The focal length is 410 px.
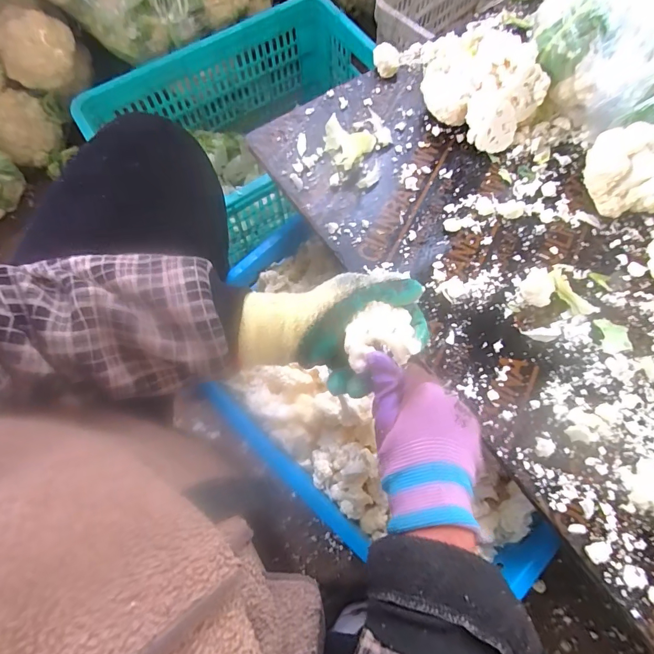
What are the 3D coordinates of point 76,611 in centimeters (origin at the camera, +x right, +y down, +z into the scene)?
(-9.7, 11.0, 15.8)

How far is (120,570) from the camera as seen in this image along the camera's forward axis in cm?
17.7

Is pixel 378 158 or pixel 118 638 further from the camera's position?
pixel 378 158

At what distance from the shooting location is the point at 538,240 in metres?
0.495

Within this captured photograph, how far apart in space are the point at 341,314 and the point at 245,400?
269 millimetres

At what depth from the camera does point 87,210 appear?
0.382 m

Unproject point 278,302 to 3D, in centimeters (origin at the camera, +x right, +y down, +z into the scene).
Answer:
(-4.0, -2.0, 34.1)

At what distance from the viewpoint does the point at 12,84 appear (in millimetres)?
989

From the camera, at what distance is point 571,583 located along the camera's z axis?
70.8 cm

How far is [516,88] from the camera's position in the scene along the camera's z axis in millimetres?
501

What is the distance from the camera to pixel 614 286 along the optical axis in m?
0.474

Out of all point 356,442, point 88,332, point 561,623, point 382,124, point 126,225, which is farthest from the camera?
point 561,623

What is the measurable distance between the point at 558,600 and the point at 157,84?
3.910ft

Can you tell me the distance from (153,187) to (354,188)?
0.253 metres

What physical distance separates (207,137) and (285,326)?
69.9 centimetres

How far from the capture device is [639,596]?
1.207 feet

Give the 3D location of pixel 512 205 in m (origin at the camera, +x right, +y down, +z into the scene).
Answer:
(0.229, -0.150, 0.506)

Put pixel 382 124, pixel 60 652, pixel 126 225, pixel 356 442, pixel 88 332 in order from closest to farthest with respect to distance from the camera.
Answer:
pixel 60 652 → pixel 88 332 → pixel 126 225 → pixel 356 442 → pixel 382 124

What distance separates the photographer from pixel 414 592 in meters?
0.255

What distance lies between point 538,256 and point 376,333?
267 millimetres

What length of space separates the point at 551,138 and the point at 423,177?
7.27 inches

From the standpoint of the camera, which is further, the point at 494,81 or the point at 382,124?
the point at 382,124
